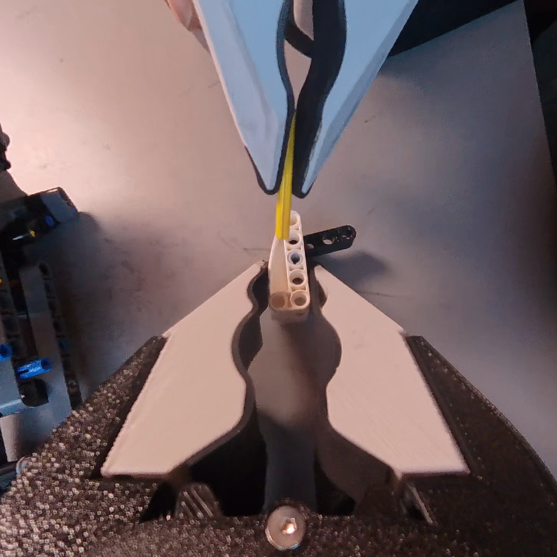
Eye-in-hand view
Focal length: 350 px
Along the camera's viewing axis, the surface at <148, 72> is 19.7 cm out.
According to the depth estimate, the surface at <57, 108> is 19.5 cm from the camera.
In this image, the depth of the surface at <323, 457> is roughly 7.6 cm.
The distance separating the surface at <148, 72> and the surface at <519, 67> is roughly 18.8 cm.
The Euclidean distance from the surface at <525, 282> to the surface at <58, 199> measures 20.7 cm.
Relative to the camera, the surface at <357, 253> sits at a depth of 15.7 cm.
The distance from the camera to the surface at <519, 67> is 17.6 cm.
